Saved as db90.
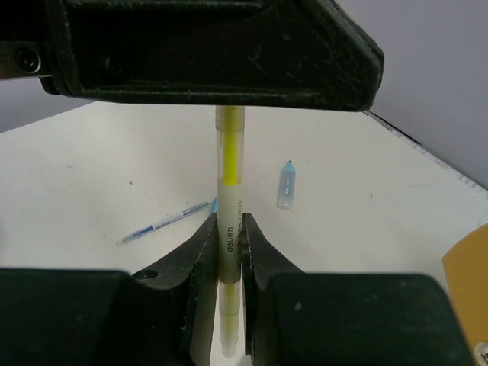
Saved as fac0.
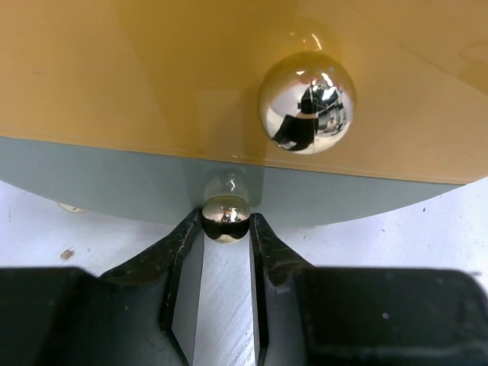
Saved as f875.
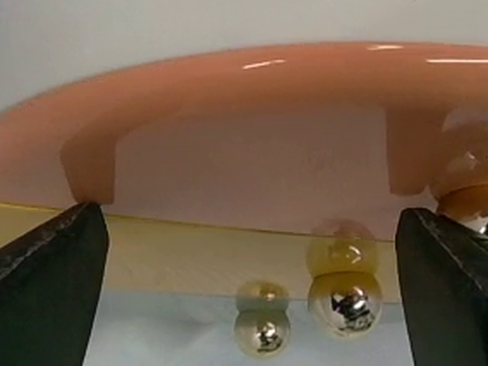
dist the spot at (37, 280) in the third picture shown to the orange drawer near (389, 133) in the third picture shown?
The segment joining the spot at (37, 280) in the third picture shown and the orange drawer near (389, 133) in the third picture shown has a length of 6.6 cm.

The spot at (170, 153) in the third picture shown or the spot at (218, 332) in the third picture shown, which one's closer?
When the spot at (218, 332) in the third picture shown and the spot at (170, 153) in the third picture shown are compared by distance to the camera, the closer is the spot at (170, 153) in the third picture shown.

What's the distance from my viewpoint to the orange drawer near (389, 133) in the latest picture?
Along the camera's viewing axis, the orange drawer near (389, 133) in the latest picture is 12.2 cm out.

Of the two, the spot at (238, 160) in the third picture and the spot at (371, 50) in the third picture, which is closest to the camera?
Between the spot at (238, 160) in the third picture and the spot at (371, 50) in the third picture, the lens is nearest to the spot at (371, 50) in the third picture.

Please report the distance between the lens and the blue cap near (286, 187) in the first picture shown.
The blue cap near (286, 187) in the first picture shown is at a depth of 49.6 cm.

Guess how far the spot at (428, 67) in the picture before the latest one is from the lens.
From where the picture was taken, the spot at (428, 67) in the picture before the latest one is about 7.9 cm away.

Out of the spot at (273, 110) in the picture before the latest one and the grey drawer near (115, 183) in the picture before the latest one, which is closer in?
Comparing the spot at (273, 110) in the picture before the latest one with the grey drawer near (115, 183) in the picture before the latest one, the nearer to the camera is the spot at (273, 110) in the picture before the latest one.

